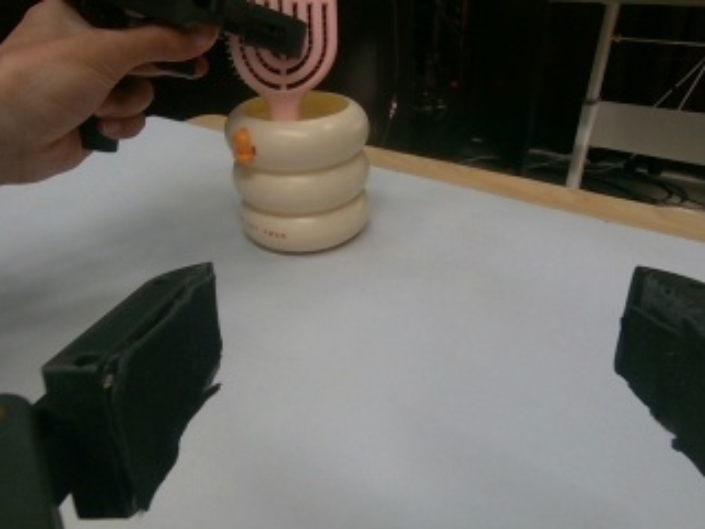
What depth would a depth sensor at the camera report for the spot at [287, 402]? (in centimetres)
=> 24.6 centimeters
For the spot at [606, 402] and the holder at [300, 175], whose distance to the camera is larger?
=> The holder at [300, 175]
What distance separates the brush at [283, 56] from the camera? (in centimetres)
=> 30.7 centimeters
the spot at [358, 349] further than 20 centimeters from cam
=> Yes
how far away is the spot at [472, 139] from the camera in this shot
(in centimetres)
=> 225.2 centimeters
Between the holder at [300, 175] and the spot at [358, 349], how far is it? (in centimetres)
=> 12.6 centimeters
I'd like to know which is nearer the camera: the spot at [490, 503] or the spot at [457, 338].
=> The spot at [490, 503]
